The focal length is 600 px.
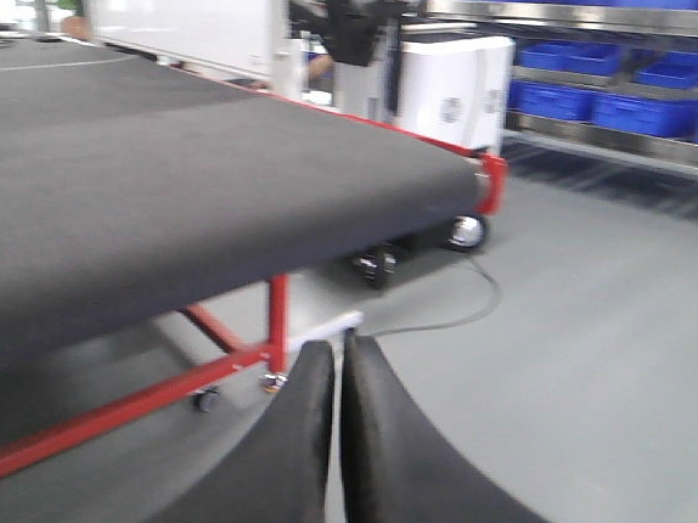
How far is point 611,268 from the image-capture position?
2084 mm

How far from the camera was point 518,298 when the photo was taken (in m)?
1.867

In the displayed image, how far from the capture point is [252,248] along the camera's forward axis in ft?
2.186

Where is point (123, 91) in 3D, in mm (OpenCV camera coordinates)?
(-527, -397, 1388)

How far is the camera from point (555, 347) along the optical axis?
1.637m

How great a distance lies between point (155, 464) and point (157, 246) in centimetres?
97.4

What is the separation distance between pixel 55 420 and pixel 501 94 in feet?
6.012

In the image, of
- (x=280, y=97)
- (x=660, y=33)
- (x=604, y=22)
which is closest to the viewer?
(x=280, y=97)

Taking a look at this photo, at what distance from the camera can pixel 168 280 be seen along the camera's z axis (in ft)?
1.984

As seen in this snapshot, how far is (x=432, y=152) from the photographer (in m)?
0.957

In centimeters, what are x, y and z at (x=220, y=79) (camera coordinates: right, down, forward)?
(-33.6, -47.6, 155.1)

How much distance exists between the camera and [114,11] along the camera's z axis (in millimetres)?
2022

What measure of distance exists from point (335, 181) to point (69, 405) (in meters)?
1.168

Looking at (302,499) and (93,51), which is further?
(93,51)

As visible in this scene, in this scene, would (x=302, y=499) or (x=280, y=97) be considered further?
(x=280, y=97)

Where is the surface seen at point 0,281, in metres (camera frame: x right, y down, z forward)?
(-0.312, 0.018, 0.542)

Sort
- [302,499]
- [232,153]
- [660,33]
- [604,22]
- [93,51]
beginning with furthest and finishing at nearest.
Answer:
[604,22], [660,33], [93,51], [232,153], [302,499]

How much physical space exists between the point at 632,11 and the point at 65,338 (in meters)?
3.107

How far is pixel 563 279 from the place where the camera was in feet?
6.540

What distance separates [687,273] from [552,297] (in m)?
0.553

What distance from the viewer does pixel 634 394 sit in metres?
1.469

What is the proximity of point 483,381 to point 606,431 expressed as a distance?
285 millimetres

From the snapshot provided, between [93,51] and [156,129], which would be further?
[93,51]
